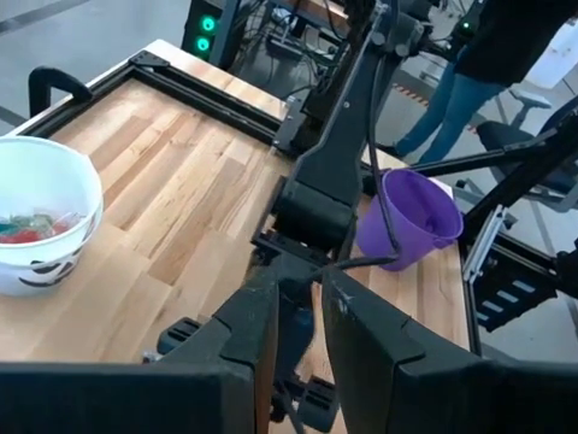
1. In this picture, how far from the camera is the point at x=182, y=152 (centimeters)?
The camera is 66 cm from the point at x=182, y=152.
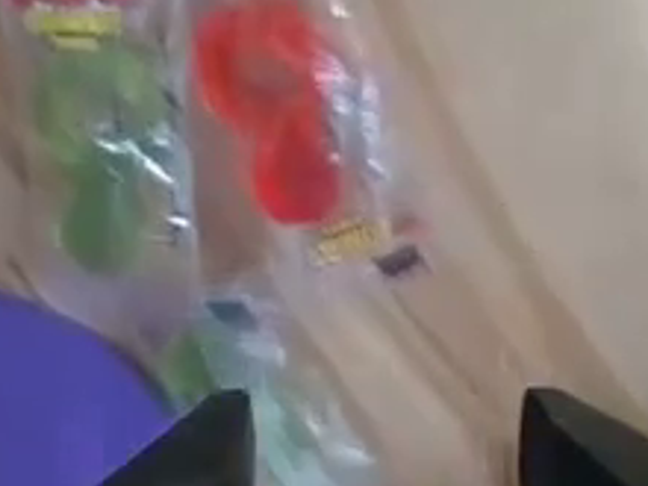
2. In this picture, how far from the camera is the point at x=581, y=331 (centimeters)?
The camera is 22 cm from the point at x=581, y=331.
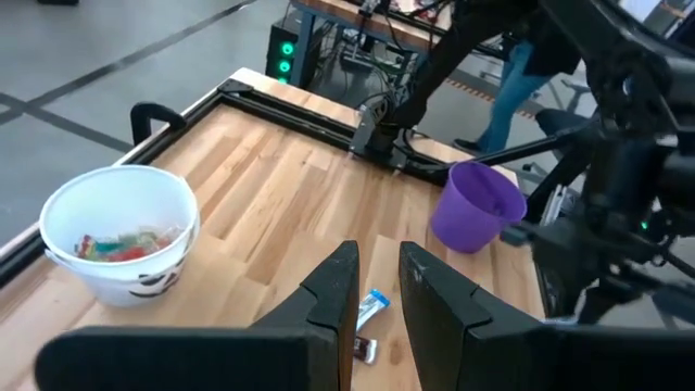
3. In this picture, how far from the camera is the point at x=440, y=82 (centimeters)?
The camera is 61 cm from the point at x=440, y=82.
